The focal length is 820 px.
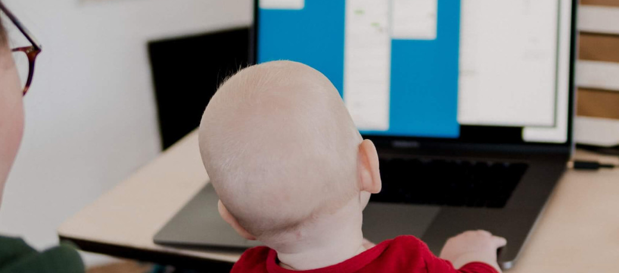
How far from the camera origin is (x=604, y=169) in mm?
1129

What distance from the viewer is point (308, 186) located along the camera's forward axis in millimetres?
727

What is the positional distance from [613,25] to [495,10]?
18 centimetres

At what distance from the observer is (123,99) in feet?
6.51

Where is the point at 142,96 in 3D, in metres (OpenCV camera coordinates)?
(-0.40, -0.10, 2.01)

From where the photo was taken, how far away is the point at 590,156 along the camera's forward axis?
119 centimetres

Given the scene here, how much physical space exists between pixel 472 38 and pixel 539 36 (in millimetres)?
89

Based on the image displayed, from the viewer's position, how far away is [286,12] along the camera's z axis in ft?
4.00

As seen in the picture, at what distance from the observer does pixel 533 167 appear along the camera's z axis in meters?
1.11

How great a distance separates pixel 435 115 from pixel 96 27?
3.27 ft

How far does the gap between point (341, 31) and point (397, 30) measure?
0.08 metres

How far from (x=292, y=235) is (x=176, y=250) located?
30 centimetres

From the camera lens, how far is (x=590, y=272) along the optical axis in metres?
0.88

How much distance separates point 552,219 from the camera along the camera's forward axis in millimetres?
1001

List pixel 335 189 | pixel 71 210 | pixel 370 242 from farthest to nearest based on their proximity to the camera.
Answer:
pixel 71 210, pixel 370 242, pixel 335 189

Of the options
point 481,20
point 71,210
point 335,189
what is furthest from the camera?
point 71,210

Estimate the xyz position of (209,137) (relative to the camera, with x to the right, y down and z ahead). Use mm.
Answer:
(-88, 1, 737)

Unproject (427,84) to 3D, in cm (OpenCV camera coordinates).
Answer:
(17, -7, 115)

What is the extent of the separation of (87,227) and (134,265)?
1174 mm

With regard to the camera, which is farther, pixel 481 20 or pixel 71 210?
pixel 71 210

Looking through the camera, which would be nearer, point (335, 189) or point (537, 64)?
point (335, 189)

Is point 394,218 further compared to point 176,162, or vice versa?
point 176,162

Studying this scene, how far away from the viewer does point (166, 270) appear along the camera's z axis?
6.62 ft
